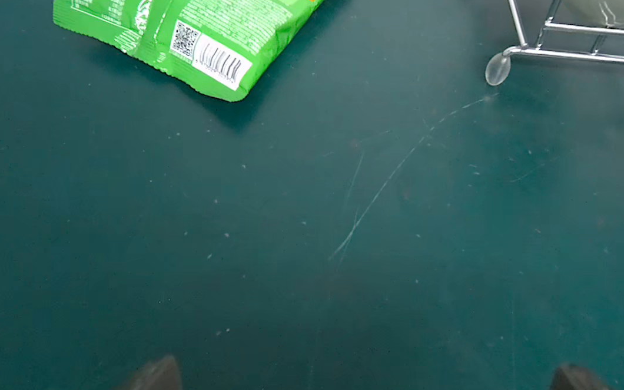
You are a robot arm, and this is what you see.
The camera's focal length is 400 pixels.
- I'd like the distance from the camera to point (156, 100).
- about 22.5 cm
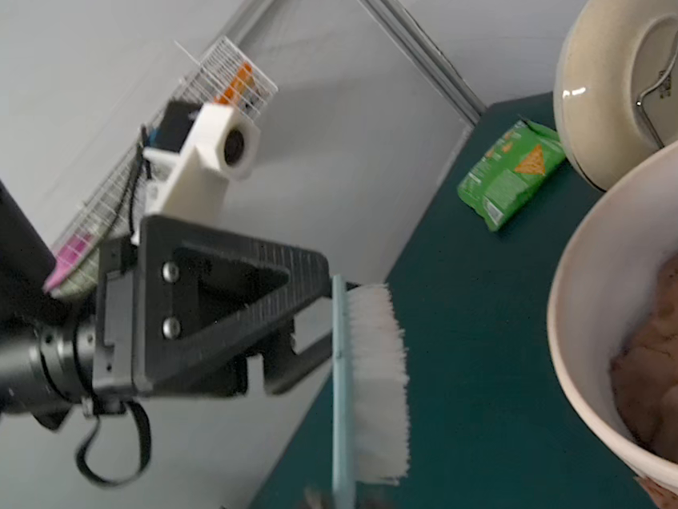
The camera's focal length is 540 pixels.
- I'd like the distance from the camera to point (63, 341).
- about 24.8 cm
